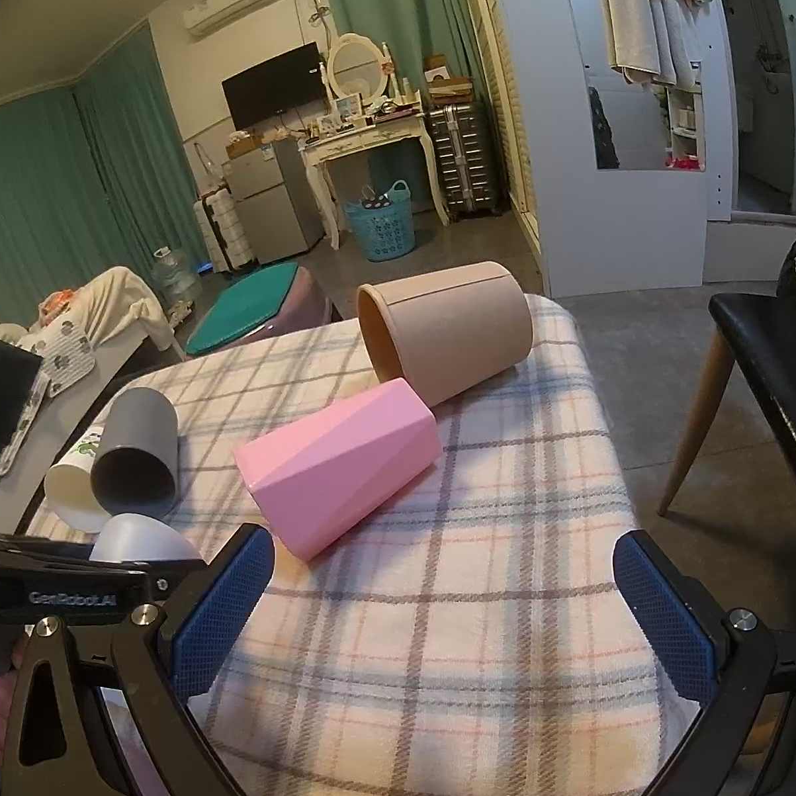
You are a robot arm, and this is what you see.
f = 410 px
Measured from the camera, the grey plastic cylindrical cup located at (x=135, y=469) is 0.260 m away.
Measured from the camera, the tan cup located at (x=444, y=331) is 0.217 m away.
The span of the tan cup located at (x=444, y=331) from edge to edge is 0.073 m.
The actual distance between the grey plastic cylindrical cup located at (x=135, y=469) and the tan cup located at (x=444, y=331) is close to 0.272 m.
